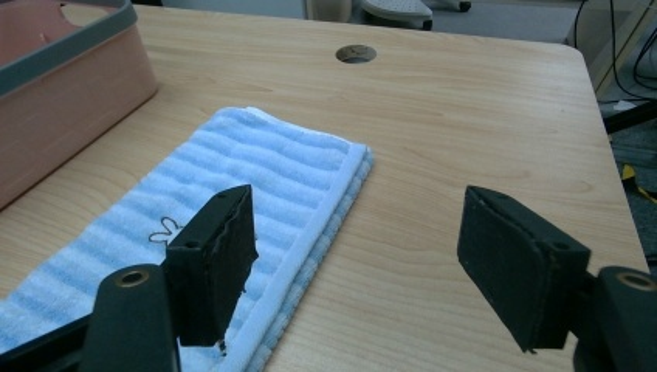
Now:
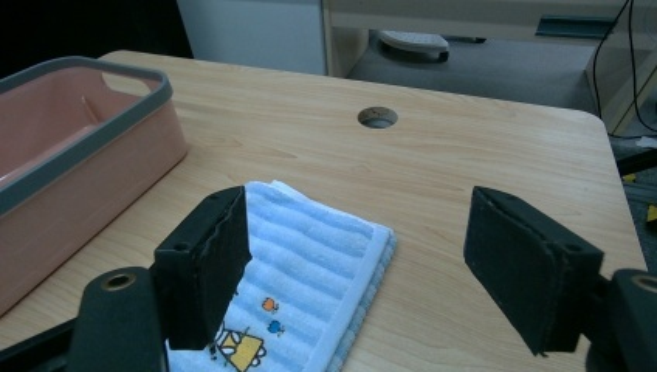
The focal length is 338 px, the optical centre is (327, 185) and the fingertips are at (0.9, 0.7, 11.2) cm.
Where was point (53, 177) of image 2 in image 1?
[3, 91]
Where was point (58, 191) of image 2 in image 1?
[11, 109]
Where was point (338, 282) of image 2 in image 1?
[313, 194]
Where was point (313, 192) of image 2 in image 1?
[289, 120]
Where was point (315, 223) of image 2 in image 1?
[290, 143]
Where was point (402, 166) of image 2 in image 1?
[380, 96]
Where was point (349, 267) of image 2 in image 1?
[324, 180]
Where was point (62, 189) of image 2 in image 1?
[17, 108]
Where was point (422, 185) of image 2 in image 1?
[400, 111]
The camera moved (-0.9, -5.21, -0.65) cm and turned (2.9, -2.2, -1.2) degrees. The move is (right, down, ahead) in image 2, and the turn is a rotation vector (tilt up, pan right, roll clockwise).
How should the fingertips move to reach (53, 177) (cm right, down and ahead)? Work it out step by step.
Match in image 1: (3, 91)
Lens distortion: small
Without the rotation = (3, 91) rotated by (-2.9, 2.2, 1.2) degrees = (33, 106)
Parallax in y = 106 - 177 = -71 px
Pixels from centre = 106 - 185 = -79 px
Depth = (focal length * move down - pixels from centre * move ahead) / parallax = (338 * (-5.21) - (-79) * (-0.65)) / (-71) = (-1760.98 - 51.35) / (-71) = -1812.33 / (-71) = 25.5 cm
Right of the camera ~ -20.9 cm
Down from the camera ~ -0.6 cm
From the fingertips = (right, down, depth) - fingertips = (-20.9, -0.6, 25.5) - (0.9, 0.7, 11.2) = (-21.8, -1.3, 14.3) cm
Is that point where the fingertips would close? no
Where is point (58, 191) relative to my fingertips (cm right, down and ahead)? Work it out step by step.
Match in image 1: (11, 109)
Lens distortion: small
Without the rotation = (11, 109) rotated by (-2.9, 2.2, 1.2) degrees = (39, 123)
Parallax in y = 123 - 191 = -68 px
Pixels from centre = 123 - 185 = -62 px
Depth = (focal length * move down - pixels from centre * move ahead) / parallax = (338 * (-5.21) - (-62) * (-0.65)) / (-68) = (-1760.98 - 40.3) / (-68) = -1801.28 / (-68) = 26.5 cm
Right of the camera ~ -21.4 cm
Down from the camera ~ 0.5 cm
From the fingertips = (right, down, depth) - fingertips = (-21.4, 0.5, 26.5) - (0.9, 0.7, 11.2) = (-22.3, -0.2, 15.3) cm
Is that point where the fingertips would close? no
